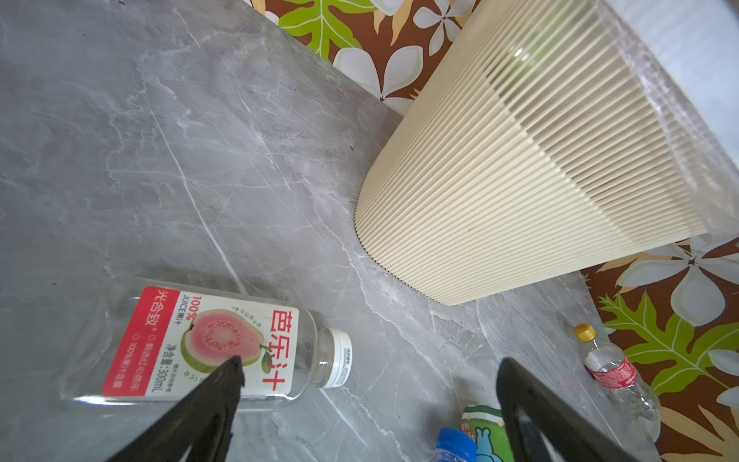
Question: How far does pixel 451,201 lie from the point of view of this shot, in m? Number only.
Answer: 0.220

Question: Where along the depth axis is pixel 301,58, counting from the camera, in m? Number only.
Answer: 0.428

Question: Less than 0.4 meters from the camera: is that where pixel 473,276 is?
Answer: yes

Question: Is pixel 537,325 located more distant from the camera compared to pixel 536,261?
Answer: yes

